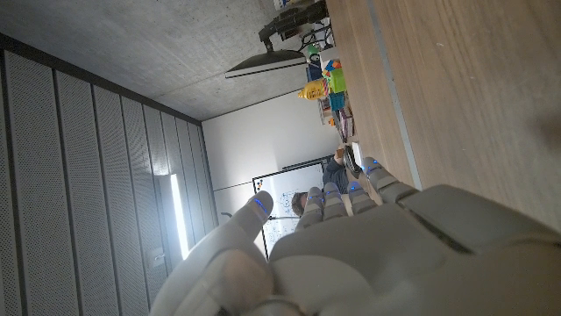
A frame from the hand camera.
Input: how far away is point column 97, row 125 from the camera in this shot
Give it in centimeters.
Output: About 139.9 centimeters.
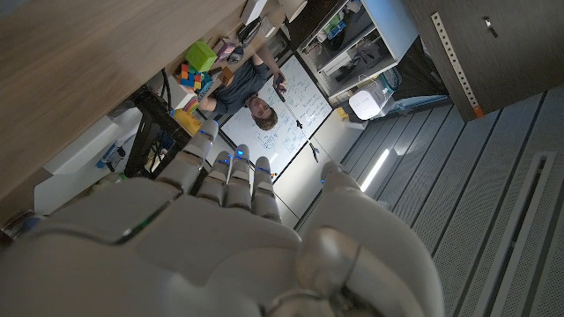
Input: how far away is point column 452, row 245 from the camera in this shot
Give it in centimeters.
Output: About 122.4 centimeters.
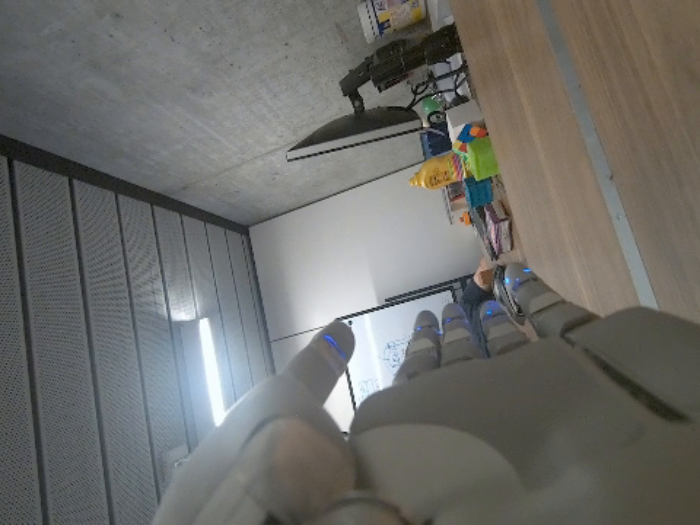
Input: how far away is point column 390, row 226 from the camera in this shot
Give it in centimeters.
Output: About 231.5 centimeters.
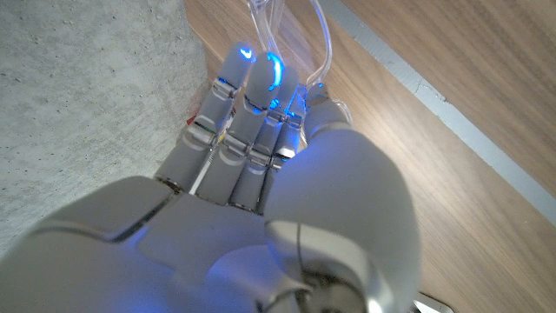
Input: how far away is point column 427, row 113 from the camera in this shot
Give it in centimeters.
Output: About 21.7 centimeters.
